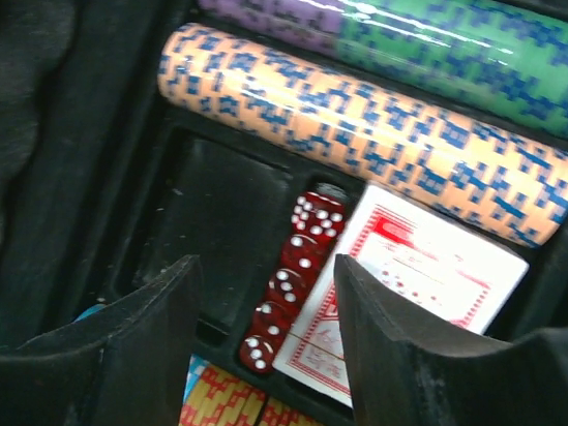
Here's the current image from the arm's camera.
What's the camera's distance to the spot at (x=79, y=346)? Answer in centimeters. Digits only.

7.0

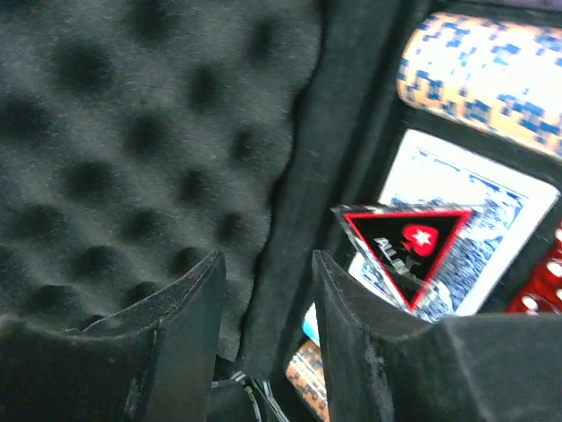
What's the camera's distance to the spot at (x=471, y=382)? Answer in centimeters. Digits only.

3.0

